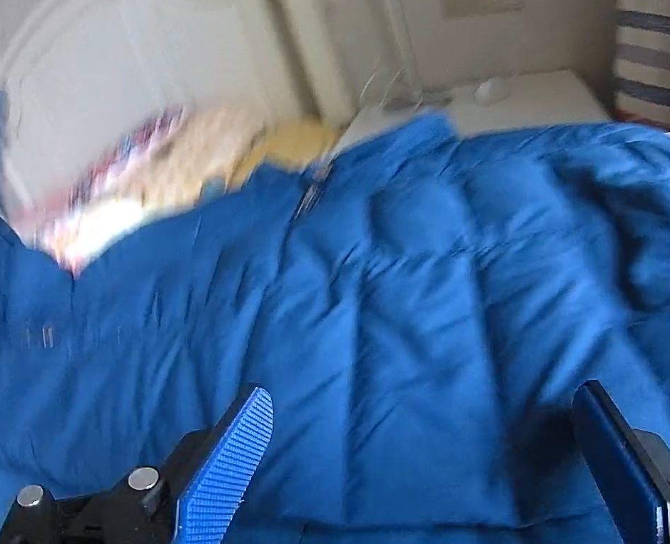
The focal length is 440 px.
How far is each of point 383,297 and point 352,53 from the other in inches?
36.43

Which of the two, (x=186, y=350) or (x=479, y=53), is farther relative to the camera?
(x=479, y=53)

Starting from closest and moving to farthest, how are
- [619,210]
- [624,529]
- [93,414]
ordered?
[624,529] → [619,210] → [93,414]

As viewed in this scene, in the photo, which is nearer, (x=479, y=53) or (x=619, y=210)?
(x=619, y=210)

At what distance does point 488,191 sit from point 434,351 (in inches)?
3.83

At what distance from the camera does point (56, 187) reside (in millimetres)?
1480

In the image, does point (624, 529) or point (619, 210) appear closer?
point (624, 529)

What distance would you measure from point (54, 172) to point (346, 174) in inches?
64.04

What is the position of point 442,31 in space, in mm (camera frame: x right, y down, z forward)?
(216, -540, 854)

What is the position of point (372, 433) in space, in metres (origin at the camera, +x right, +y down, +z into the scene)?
(0.011, 0.053, 0.137)

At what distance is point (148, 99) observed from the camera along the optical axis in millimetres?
1128

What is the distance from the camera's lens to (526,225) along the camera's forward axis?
182mm

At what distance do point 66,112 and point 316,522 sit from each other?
1.576m

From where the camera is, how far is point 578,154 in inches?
7.93

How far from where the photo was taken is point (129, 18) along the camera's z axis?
3.199ft

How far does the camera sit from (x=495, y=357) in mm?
140

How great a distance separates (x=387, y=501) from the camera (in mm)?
120

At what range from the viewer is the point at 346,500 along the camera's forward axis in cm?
12.4

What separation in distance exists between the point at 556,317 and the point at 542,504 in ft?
0.224

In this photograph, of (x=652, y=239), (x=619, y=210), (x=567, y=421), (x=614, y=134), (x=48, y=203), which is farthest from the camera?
(x=48, y=203)

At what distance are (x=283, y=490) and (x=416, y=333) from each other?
2.94 inches

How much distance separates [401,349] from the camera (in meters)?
0.157

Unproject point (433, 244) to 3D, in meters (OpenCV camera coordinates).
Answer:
(0.044, -0.012, 0.193)
